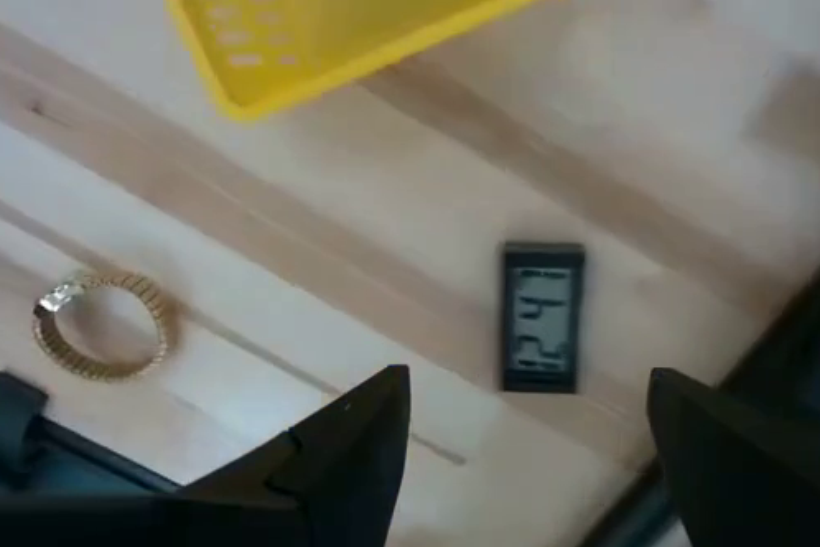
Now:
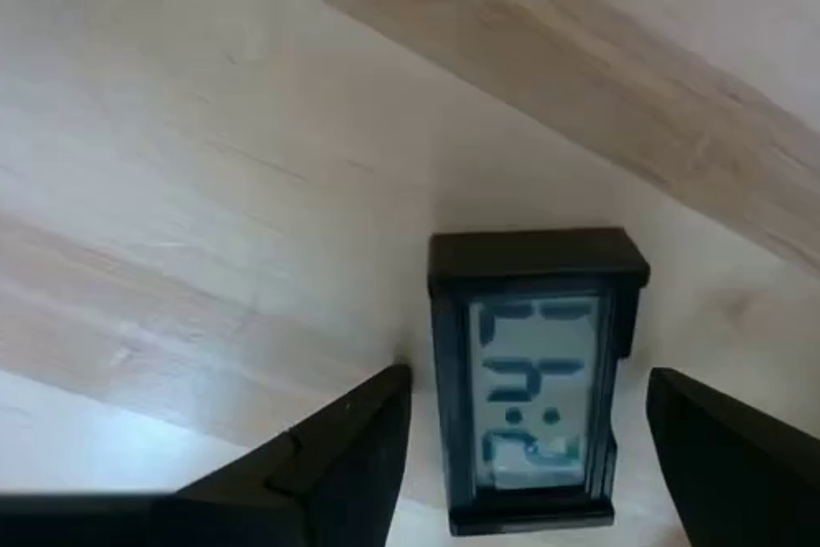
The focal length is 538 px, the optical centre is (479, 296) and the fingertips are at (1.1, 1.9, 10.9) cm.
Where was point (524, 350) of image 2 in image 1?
[536, 293]
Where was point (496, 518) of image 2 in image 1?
[521, 383]
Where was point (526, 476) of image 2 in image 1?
[536, 362]
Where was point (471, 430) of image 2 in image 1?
[512, 332]
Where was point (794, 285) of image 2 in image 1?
[667, 277]
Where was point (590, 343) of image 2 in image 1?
[567, 293]
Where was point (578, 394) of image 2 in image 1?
[562, 319]
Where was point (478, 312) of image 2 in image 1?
[517, 272]
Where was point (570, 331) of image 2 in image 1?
[557, 286]
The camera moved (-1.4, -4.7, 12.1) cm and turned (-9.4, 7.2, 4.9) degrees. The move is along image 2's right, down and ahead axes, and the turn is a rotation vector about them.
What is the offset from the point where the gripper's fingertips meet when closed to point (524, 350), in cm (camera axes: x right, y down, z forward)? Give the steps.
Match in image 1: (536, 293)
Lens distortion: small
With the camera's turn undone = (536, 293) rotated by (9.4, -7.2, -4.9) degrees = (464, 202)
Disparity in y = 202 - 350 = -148 px
Pixels from centre = 202 - 296 = -94 px
Depth = (focal length × move down - pixels from centre × move ahead) / disparity = (538 × (-4.7) - (-94) × 12.1) / (-148) = (-2528.6 - (-1137.4)) / (-148) = -1391.2 / (-148) = 9.4 cm
Right of the camera = (x - centre x) × depth / focal length = (524 - 479) × 9.4 / 538 = 0.8 cm
Down from the camera = (y - centre y) × depth / focal length = (350 - 296) × 9.4 / 538 = 0.9 cm
From the fingertips = (right, down, depth) - fingertips = (0.8, 0.9, 9.4) - (1.1, 1.9, 10.9) = (-0.3, -1.0, -1.5) cm
If I closed now, would that point be between the fingertips? maybe
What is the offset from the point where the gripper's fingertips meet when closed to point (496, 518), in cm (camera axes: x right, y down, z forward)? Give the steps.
Match in image 1: (521, 383)
Lens distortion: small
With the camera's turn undone = (521, 383) rotated by (9.4, -7.2, -4.9) degrees = (457, 293)
Disparity in y = 293 - 518 = -225 px
Pixels from centre = 293 - 296 = -3 px
Depth = (focal length × move down - pixels from centre × move ahead) / disparity = (538 × (-4.7) - (-3) × 12.1) / (-225) = (-2528.6 - (-36.3)) / (-225) = -2492.3 / (-225) = 11.1 cm
Right of the camera = (x - centre x) × depth / focal length = (496 - 479) × 11.1 / 538 = 0.4 cm
Down from the camera = (y - centre y) × depth / focal length = (518 - 296) × 11.1 / 538 = 4.6 cm
From the fingertips = (right, down, depth) - fingertips = (0.4, 4.6, 11.1) - (1.1, 1.9, 10.9) = (-0.7, 2.7, 0.2) cm
If I closed now, would that point be between the fingertips? no
